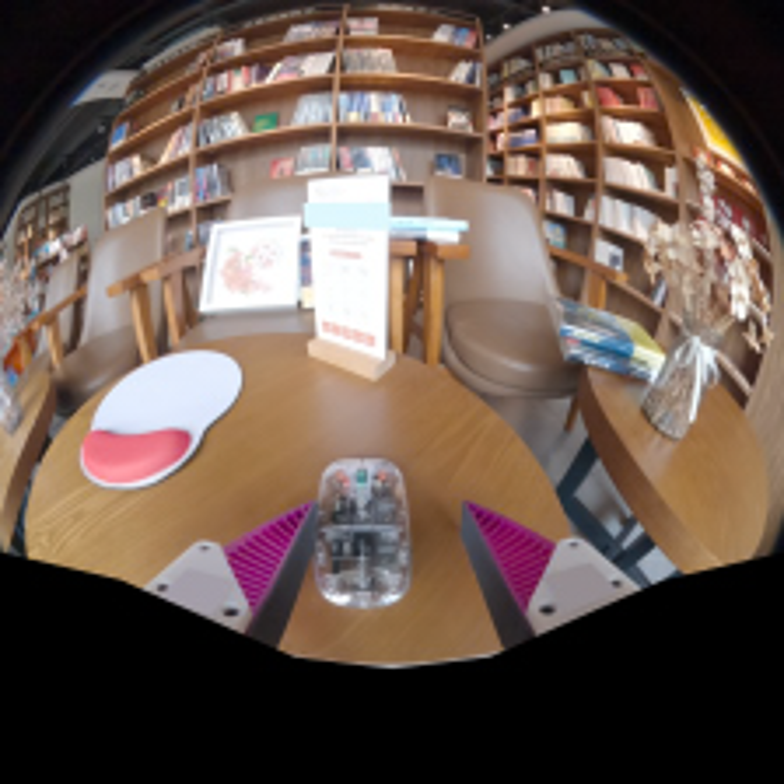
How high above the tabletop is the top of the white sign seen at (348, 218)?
It reaches 8.3 in.

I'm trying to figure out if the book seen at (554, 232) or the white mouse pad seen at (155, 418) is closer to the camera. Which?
The white mouse pad is closer.

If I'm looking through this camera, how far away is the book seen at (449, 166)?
Around 59.6 in.

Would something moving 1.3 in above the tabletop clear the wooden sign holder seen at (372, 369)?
yes

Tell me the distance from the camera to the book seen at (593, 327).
16.4 in or so.

